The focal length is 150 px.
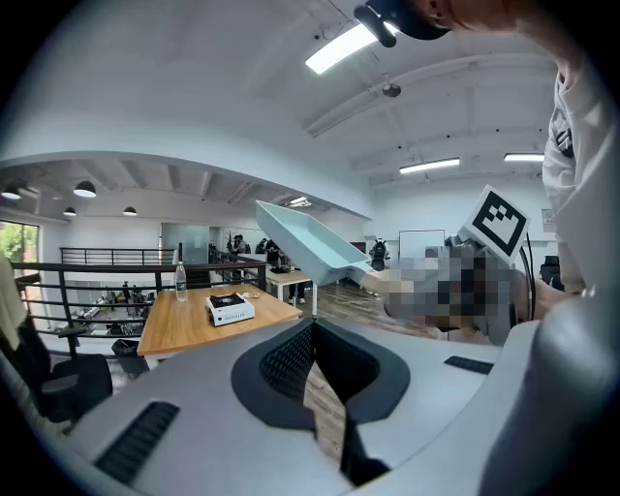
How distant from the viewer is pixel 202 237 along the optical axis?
615.0 cm

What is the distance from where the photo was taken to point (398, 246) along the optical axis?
382.4cm

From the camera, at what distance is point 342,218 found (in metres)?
5.311

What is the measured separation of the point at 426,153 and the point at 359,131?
165.4cm

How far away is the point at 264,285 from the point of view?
6.478 feet

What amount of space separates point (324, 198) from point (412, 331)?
2.720 meters

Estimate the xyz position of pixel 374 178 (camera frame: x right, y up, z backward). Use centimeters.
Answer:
(190.8, 209.6, -404.4)

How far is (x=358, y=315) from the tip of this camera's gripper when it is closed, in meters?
2.740

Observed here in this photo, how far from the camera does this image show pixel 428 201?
329.4 cm

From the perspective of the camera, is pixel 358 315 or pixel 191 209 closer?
pixel 358 315

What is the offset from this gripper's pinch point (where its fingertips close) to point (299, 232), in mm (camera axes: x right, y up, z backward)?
(-36, 87, -234)

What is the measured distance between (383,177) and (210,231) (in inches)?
303.00

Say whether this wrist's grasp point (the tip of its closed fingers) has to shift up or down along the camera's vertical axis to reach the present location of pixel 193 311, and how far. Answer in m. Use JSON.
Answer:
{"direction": "down", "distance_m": 0.398}

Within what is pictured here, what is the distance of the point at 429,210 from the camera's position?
129.34 inches

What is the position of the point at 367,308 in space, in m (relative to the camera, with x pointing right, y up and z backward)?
(1.123, -1.240, -2.726)

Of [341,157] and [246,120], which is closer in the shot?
[246,120]

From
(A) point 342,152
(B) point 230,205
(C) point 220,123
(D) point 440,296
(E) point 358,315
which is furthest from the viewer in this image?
(B) point 230,205

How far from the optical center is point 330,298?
10.714 feet

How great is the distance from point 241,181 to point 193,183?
81.56 inches

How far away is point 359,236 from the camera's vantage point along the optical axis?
482.1cm

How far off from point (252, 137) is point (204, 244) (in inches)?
252.88

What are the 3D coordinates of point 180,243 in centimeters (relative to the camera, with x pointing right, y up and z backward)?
(-567.5, 15.4, -510.2)

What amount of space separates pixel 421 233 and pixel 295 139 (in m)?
3.736

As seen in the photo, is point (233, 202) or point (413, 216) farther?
point (233, 202)

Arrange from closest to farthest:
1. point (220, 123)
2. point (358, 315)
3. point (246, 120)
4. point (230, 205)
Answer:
1. point (220, 123)
2. point (246, 120)
3. point (358, 315)
4. point (230, 205)

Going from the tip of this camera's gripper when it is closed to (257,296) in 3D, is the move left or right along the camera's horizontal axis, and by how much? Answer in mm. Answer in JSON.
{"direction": "left", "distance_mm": 499}

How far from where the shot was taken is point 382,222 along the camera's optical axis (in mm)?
4149
